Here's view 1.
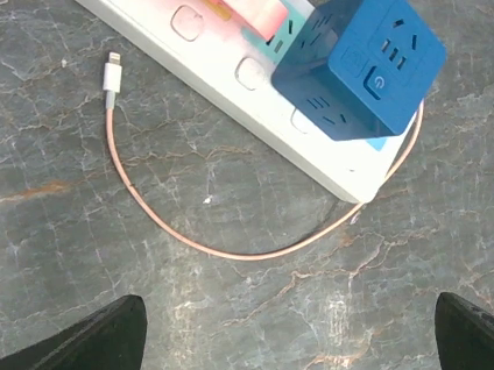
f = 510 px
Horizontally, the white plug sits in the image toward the left.
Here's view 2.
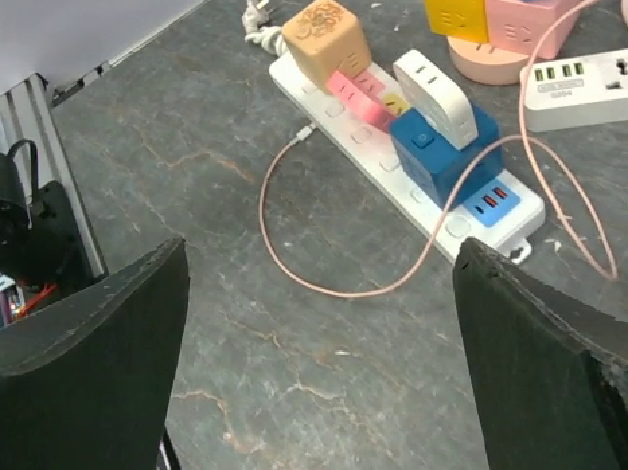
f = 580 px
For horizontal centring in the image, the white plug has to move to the left.
